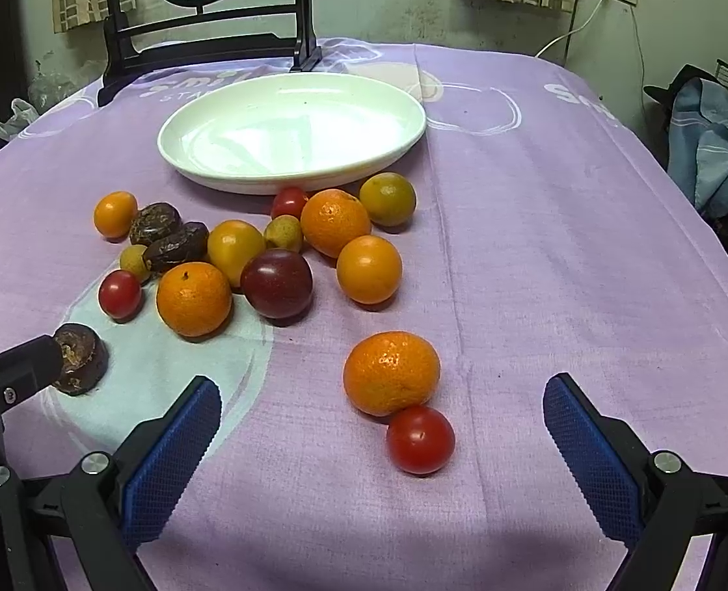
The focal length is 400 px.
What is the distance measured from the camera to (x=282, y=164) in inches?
13.14

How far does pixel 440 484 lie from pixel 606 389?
105mm

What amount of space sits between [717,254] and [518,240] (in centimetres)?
21.4

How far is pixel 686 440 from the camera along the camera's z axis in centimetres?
15.7

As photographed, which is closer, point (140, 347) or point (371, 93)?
point (140, 347)

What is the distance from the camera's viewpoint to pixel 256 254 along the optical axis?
0.217 meters

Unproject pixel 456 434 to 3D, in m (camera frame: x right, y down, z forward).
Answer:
(0.043, 0.066, 0.178)

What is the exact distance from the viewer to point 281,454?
17.3 centimetres

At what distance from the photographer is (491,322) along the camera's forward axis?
0.222m

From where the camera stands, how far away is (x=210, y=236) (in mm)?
232

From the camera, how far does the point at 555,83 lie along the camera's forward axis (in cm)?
49.6

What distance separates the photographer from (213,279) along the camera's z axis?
209 millimetres

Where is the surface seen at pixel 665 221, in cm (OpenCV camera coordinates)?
(27.7, -6.3, 28.9)

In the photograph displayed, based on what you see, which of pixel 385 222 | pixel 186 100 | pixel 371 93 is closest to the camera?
pixel 385 222

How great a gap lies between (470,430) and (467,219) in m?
0.163

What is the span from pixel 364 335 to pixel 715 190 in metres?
0.960

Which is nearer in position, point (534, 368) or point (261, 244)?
point (534, 368)

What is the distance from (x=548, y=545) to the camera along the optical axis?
5.38 inches

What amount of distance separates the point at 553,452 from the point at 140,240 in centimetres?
28.8

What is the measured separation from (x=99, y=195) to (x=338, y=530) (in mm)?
350

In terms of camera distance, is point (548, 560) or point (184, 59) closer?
point (548, 560)

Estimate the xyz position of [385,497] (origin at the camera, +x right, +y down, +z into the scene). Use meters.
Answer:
(0.008, 0.088, 0.159)

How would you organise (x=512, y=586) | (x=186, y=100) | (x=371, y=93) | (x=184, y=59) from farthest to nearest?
(x=184, y=59), (x=186, y=100), (x=371, y=93), (x=512, y=586)
